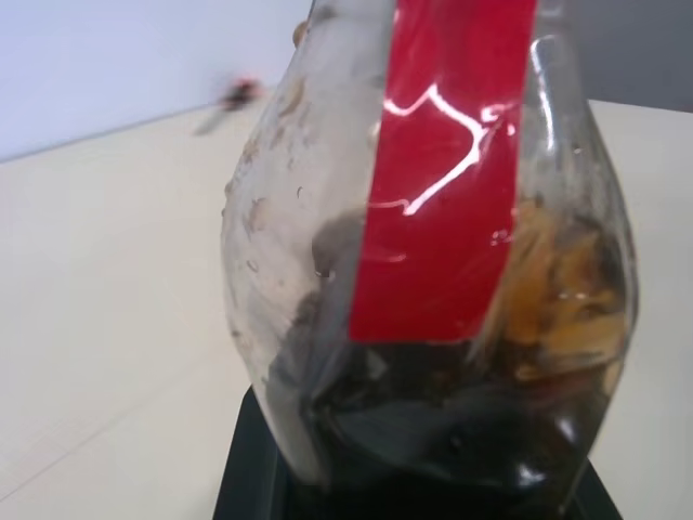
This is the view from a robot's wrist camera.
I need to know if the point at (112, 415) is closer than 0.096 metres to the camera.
No

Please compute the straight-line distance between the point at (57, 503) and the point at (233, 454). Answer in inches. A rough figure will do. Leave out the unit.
6

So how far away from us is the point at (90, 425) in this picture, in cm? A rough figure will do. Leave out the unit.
19

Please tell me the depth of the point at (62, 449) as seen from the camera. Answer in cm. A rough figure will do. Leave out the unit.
18

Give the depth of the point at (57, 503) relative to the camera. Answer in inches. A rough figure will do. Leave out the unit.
6

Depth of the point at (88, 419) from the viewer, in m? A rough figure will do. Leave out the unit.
0.19

